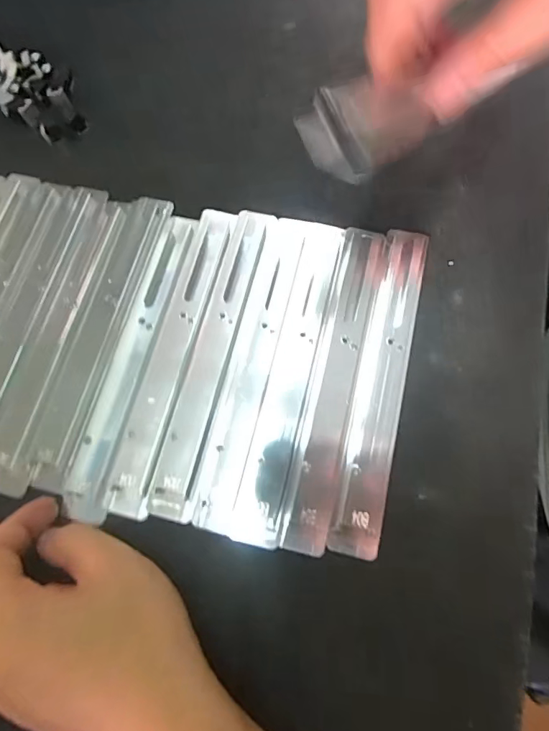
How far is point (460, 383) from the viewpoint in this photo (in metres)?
0.275

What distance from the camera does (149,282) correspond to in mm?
292

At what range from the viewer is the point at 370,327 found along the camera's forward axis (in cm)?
27.3

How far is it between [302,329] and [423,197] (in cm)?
13.6

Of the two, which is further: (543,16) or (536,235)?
(536,235)

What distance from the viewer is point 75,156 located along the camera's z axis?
0.344m

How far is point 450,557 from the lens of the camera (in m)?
0.246

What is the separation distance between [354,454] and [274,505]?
0.054 meters

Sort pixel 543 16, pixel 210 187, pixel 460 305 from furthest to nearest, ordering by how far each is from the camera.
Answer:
1. pixel 210 187
2. pixel 460 305
3. pixel 543 16

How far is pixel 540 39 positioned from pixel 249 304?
19.5cm

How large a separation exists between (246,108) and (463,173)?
17.7cm

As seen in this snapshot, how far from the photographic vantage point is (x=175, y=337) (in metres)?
0.280

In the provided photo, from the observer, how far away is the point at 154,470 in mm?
252

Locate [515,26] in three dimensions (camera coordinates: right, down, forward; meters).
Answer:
(0.109, -0.153, 0.200)

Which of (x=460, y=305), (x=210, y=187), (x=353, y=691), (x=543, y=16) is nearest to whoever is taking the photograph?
(x=543, y=16)

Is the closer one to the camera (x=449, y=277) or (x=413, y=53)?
(x=413, y=53)

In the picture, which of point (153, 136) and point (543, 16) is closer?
point (543, 16)

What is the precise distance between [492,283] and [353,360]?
111mm

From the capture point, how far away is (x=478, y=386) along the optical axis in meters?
0.274

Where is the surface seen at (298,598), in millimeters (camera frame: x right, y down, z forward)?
(14, 132, 249)

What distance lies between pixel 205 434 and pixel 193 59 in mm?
316

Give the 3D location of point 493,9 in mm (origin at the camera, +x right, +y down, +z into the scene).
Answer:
(97, -158, 196)

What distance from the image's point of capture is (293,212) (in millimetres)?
315
